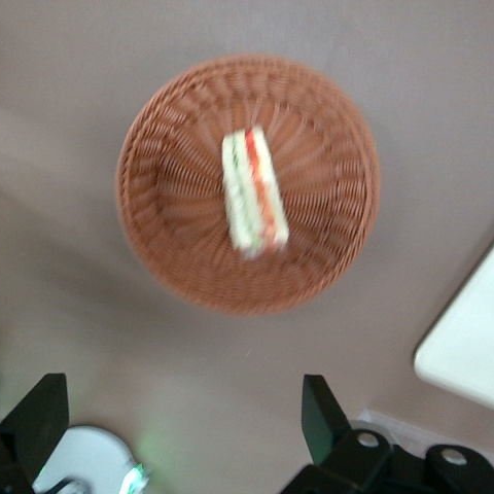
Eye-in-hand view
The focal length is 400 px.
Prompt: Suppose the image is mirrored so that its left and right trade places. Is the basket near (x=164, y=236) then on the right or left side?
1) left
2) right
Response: 2) right

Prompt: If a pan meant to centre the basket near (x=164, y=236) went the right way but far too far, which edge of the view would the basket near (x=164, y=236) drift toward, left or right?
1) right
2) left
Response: 1) right

